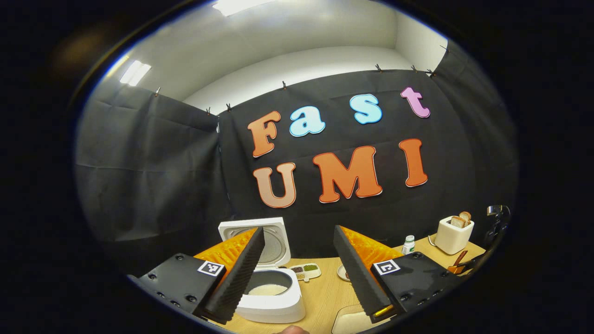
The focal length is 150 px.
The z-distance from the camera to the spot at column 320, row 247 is 78.1 cm.
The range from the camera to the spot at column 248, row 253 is 9.4 cm.
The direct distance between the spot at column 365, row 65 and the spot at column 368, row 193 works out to 131.8 cm.
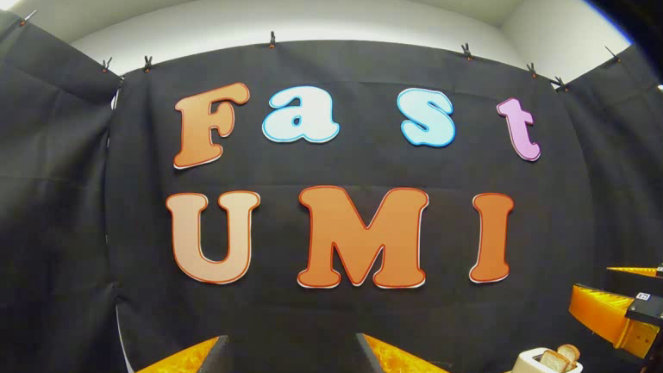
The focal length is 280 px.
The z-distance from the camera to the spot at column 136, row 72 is 90.4 cm.
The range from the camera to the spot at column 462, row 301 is 62.5 cm.
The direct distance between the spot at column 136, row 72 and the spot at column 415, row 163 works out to 119.5 cm.
